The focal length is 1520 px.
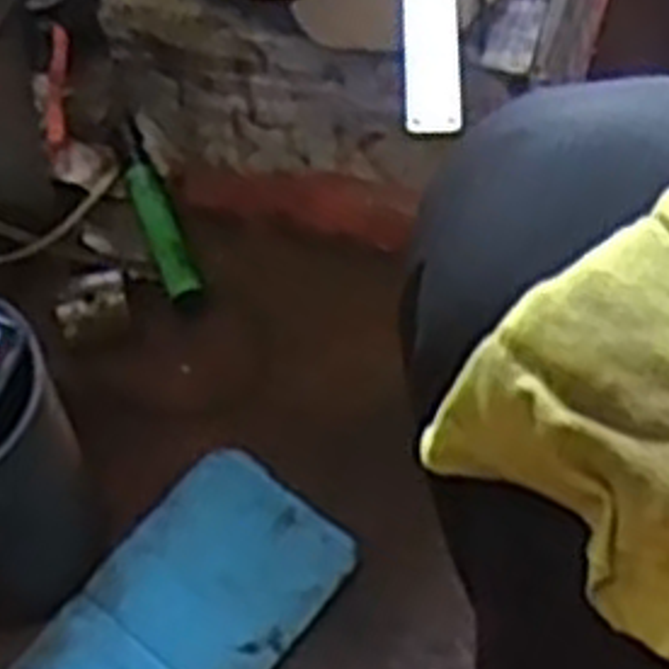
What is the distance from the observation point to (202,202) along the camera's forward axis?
0.846 metres

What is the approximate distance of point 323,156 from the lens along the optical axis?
0.781m

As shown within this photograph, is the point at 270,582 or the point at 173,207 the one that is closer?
the point at 270,582

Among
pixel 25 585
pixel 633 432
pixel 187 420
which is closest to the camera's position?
pixel 633 432

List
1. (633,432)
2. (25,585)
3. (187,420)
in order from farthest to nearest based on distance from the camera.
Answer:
1. (187,420)
2. (25,585)
3. (633,432)

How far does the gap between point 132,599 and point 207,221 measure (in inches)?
8.44

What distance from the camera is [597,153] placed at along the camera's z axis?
12.89 inches

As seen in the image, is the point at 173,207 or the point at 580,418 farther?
the point at 173,207

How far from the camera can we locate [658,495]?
27.8 cm

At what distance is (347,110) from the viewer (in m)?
0.745

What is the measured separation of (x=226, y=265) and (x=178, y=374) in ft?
0.221

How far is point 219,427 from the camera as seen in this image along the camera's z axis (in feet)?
2.630

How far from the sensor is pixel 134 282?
0.823 meters

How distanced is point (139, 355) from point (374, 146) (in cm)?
16.9

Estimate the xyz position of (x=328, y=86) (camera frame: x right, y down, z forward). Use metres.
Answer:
(-0.003, -0.120, 0.730)

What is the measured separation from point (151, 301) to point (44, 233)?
0.066m

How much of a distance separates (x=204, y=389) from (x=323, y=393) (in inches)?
2.45

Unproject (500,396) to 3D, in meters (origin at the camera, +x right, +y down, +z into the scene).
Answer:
(0.032, 0.012, 0.295)

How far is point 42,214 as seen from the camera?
2.704 ft

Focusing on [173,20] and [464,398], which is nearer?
[464,398]

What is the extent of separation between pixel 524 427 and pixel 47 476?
1.441ft

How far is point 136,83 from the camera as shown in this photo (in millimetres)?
780

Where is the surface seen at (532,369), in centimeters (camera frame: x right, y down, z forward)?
(3.8, 0.7, 29.1)
